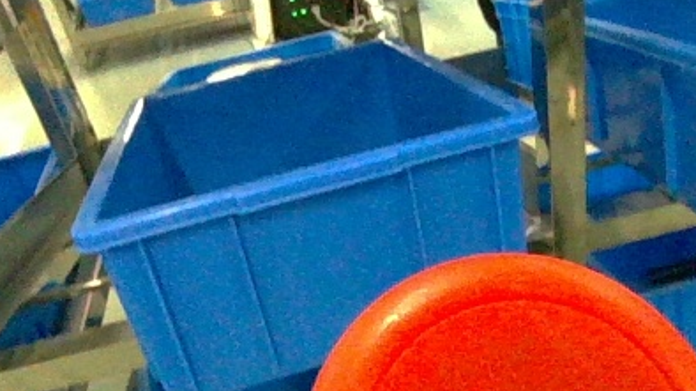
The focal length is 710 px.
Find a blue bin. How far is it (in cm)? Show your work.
Pixel: (264, 200)
Edges: (110, 270), (516, 145)
Size in the image = sqrt((516 - 110)^2 + (270 - 145)^2) = 425 px
Real size ≈ 31.0 cm
Distance from the camera = focal length * real size / size in the image = 710 * 31.0 / 425 = 51.8 cm
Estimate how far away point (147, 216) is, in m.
0.48
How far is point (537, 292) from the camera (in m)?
0.07
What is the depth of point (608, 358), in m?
0.07
